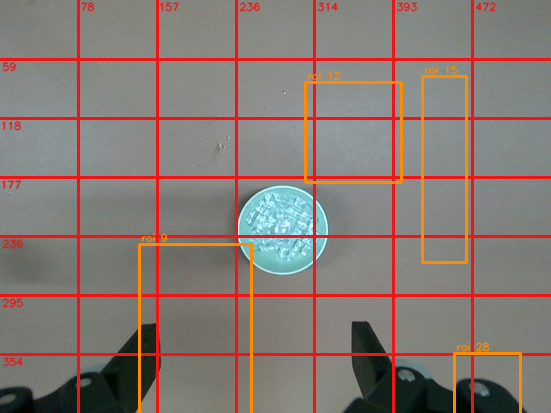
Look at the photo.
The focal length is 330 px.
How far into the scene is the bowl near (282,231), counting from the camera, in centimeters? About 51.7 cm.
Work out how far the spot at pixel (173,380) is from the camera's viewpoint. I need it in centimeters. About 58.7 cm.
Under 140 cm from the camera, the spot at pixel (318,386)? Yep.
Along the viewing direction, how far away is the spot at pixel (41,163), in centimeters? About 53.8 cm.
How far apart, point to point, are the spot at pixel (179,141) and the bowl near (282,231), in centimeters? About 21.6 cm.
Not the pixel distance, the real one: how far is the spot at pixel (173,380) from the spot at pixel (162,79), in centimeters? About 51.1 cm.
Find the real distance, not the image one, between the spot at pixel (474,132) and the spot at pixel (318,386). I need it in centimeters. About 49.7 cm.
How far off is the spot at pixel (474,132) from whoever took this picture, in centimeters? About 51.3 cm.
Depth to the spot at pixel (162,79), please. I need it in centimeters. About 51.4 cm.
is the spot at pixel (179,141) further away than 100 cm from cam Nope.
